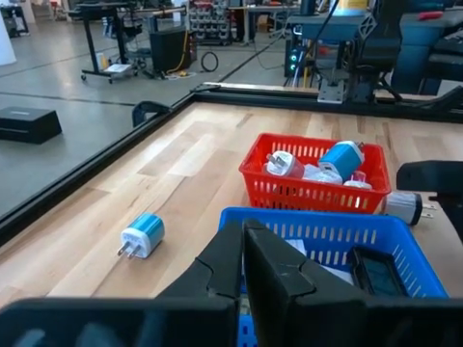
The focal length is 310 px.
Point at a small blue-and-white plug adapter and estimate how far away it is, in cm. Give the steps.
Position in the image: (142, 234)
Endpoints: (126, 253), (159, 217)
Size in the image = √((159 − 126)² + (253 − 217)²) = 49 px
Real size ≈ 4.7 cm
Depth = focal length × real size / size in the image = 310 × 4.7 / 49 = 29.7 cm
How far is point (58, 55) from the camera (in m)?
5.107
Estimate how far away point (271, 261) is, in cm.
7.3
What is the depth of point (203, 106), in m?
0.704
